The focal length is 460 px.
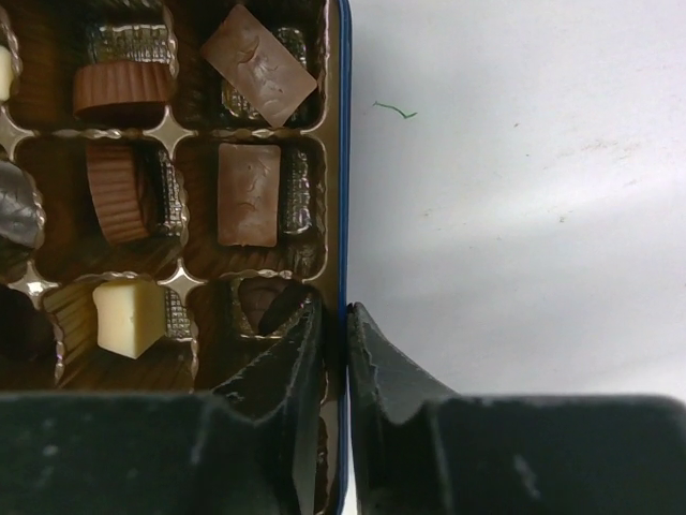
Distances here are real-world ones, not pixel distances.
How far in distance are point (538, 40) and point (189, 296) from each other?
0.16m

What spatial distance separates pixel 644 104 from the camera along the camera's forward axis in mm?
186

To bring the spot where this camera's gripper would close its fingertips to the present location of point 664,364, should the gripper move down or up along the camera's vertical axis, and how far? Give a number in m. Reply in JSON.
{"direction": "down", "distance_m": 0.033}

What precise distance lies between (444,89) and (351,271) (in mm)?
80

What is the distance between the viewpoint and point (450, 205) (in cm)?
18.9

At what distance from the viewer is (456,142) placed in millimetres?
183

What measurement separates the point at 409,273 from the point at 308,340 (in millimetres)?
96

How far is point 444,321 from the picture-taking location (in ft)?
0.66

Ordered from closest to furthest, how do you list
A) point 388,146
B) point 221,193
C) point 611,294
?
1. point 221,193
2. point 388,146
3. point 611,294

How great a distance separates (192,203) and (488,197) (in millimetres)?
116

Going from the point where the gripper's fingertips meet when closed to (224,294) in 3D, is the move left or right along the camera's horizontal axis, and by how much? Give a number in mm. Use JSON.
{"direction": "left", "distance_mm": 41}

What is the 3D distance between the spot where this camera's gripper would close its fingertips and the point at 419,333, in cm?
6.4

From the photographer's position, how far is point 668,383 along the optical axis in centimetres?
21.9

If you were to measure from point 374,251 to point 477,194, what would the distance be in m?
0.05

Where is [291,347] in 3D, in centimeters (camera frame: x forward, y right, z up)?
(10.2, -1.2, -2.0)

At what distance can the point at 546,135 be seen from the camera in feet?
0.61

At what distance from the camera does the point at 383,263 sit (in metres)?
0.19

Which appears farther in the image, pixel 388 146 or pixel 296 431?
pixel 388 146

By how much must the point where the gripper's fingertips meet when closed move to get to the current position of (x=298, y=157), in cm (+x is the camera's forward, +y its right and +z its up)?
(2.3, -1.4, 5.5)

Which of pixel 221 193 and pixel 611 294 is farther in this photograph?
pixel 611 294

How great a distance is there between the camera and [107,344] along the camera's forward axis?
6.37 inches

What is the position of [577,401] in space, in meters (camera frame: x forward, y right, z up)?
(0.034, 0.017, -0.011)

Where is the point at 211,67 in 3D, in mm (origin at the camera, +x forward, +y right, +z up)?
(156, -44, 64)

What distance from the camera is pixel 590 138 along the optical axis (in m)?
0.19

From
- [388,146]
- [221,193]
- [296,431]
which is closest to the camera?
[296,431]

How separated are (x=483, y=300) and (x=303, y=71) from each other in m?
0.12

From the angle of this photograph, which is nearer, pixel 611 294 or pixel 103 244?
pixel 103 244
